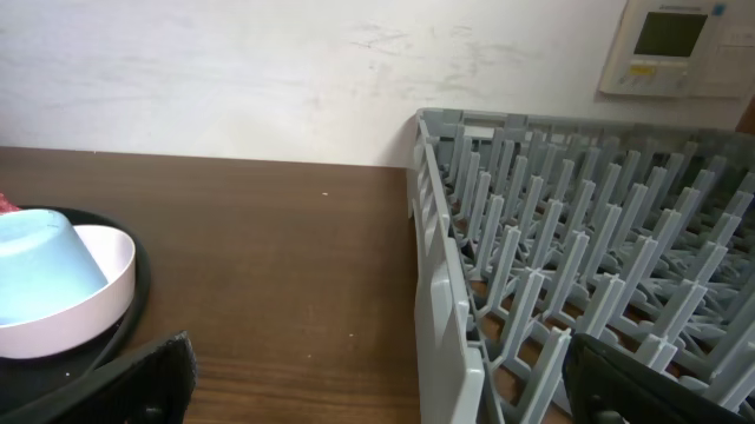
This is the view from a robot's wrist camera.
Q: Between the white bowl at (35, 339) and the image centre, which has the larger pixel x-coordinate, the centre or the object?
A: the centre
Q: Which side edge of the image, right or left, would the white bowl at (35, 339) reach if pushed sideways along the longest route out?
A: right
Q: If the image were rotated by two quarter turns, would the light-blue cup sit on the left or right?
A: right
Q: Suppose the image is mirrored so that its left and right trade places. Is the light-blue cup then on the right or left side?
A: right
